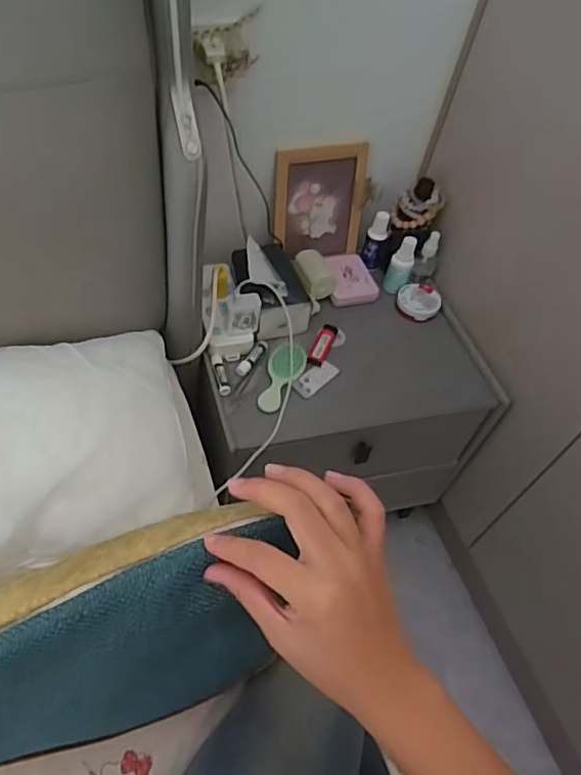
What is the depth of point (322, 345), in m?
0.891
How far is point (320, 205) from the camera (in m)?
0.930
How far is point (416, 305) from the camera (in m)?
0.942
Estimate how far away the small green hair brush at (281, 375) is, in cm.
84.6
